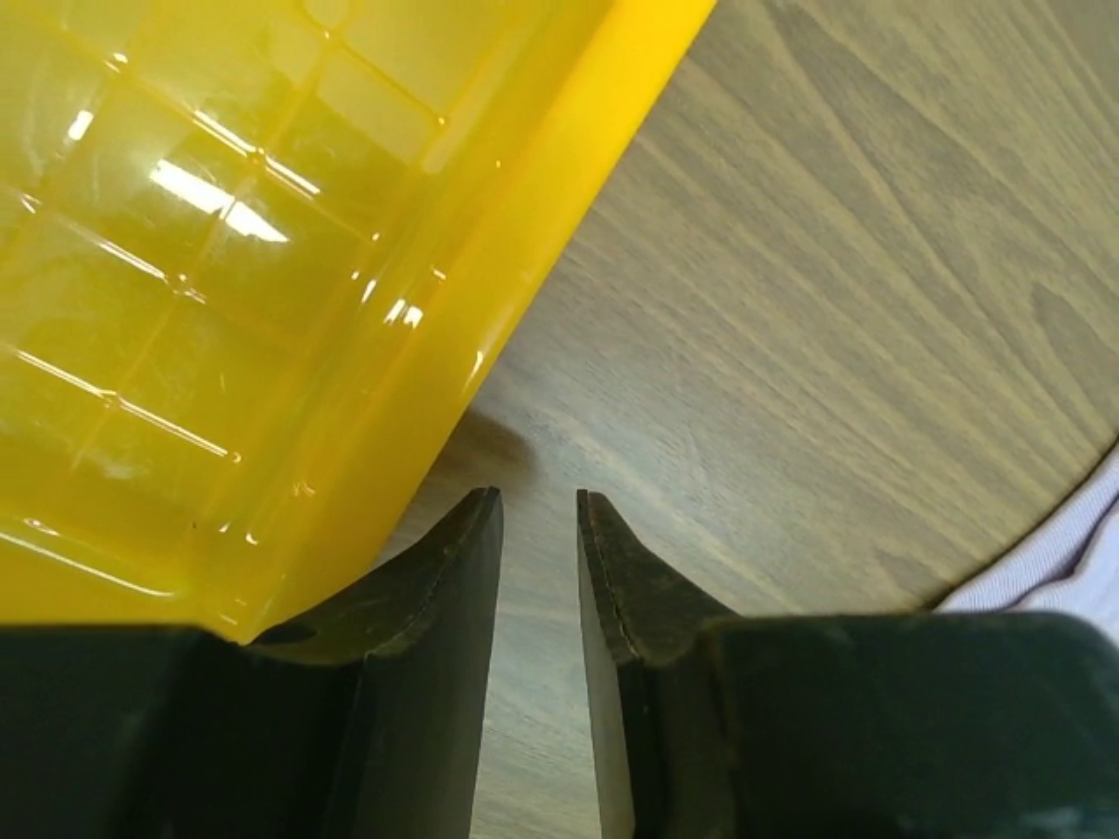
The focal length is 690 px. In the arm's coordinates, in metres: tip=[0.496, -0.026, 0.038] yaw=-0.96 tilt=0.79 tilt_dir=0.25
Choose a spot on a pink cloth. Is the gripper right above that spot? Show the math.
Pink cloth: at (1062, 568)
Spot straight below the gripper: (514, 484)
Offset right in the picture ≈ 0.193 m
Offset up in the picture ≈ -0.046 m
Picture right, in the arm's axes = (cos(yaw), sin(yaw)) = (cos(-0.96), sin(-0.96)) = (0.574, -0.819)
Picture up, in the arm's axes = (-sin(yaw), cos(yaw)) = (0.819, 0.574)
Move = offset right × picture right + offset up × picture up = 0.193 × (0.574, -0.819) + (-0.046) × (0.819, 0.574) = (0.073, -0.184) m
New position = tip + move = (0.496, -0.026) + (0.073, -0.184) = (0.569, -0.210) m
Length of the move = √(0.073² + (-0.184)²) = 0.198 m
Lined up (within 0.02 m)? 0.198 ≥ 0.02, so no
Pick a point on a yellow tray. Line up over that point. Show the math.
Yellow tray: at (285, 217)
Spot straight below the gripper: (514, 484)
Offset right in the picture ≈ -0.048 m
Offset up in the picture ≈ 0.060 m
Picture right, in the arm's axes = (cos(yaw), sin(yaw)) = (cos(-0.96), sin(-0.96)) = (0.574, -0.819)
Picture up, in the arm's axes = (-sin(yaw), cos(yaw)) = (0.819, 0.574)
Move = offset right × picture right + offset up × picture up = -0.048 × (0.574, -0.819) + 0.060 × (0.819, 0.574) = (0.022, 0.074) m
New position = tip + move = (0.496, -0.026) + (0.022, 0.074) = (0.518, 0.048) m
Length of the move = √(0.022² + 0.074²) = 0.077 m
Lined up already (within 0.02 m)? 0.077 ≥ 0.02, so no
